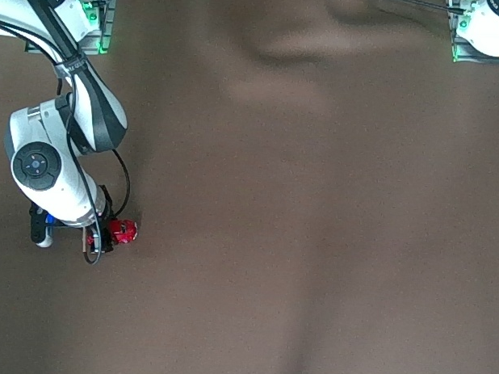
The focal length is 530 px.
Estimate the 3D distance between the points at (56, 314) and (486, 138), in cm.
98.9
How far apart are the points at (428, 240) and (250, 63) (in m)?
0.57
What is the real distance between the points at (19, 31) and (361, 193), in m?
0.71
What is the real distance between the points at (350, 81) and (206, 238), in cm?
50.1
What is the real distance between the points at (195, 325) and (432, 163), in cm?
61.6
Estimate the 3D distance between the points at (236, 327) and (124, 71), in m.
0.65
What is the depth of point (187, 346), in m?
1.03
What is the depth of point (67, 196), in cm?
78.3
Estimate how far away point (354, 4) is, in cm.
127.4
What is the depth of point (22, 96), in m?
1.22
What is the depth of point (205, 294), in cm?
106.6
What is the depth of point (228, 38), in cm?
124.5
